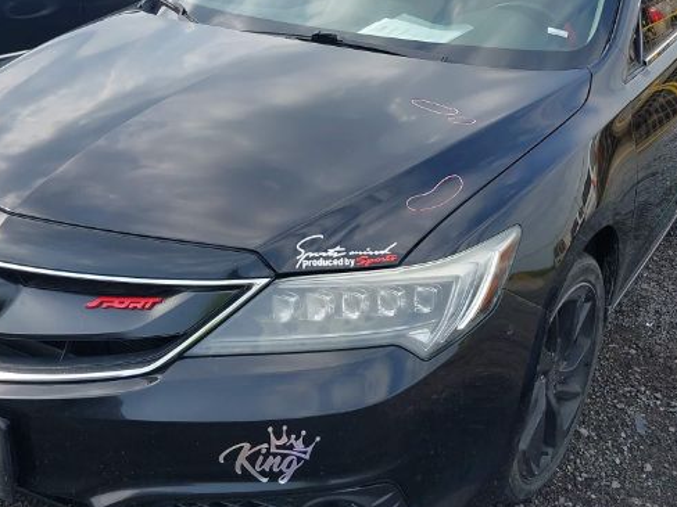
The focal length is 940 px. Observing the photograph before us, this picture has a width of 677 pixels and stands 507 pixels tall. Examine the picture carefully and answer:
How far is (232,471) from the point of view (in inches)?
73.4

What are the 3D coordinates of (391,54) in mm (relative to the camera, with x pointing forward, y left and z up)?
(2773, -159, 591)

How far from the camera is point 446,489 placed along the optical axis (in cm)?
201

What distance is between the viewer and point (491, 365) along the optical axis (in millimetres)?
2015

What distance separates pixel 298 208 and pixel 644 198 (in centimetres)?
141

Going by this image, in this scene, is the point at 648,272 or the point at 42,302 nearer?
the point at 42,302

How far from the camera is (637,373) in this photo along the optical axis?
335 cm

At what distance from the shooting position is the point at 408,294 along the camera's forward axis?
6.31 feet

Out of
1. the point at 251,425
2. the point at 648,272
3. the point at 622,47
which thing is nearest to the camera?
the point at 251,425

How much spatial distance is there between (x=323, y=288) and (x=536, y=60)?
3.97 feet

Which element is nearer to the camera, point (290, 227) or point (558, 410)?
point (290, 227)

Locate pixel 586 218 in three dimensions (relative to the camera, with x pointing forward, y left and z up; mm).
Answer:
(2361, -623, 89)

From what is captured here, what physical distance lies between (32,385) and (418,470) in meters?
0.79

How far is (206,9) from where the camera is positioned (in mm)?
3214

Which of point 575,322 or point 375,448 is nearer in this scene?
point 375,448

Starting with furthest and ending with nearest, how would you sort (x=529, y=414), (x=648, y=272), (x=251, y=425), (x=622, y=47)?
(x=648, y=272), (x=622, y=47), (x=529, y=414), (x=251, y=425)

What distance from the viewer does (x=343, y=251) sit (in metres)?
1.94

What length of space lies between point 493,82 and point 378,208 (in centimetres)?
76

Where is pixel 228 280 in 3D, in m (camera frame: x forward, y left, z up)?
(1.88, 0.22, -0.05)

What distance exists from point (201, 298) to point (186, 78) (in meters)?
0.95

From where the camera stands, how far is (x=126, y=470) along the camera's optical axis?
1883mm

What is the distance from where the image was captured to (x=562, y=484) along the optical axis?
8.97 feet

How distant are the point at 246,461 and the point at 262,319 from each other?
0.91 ft
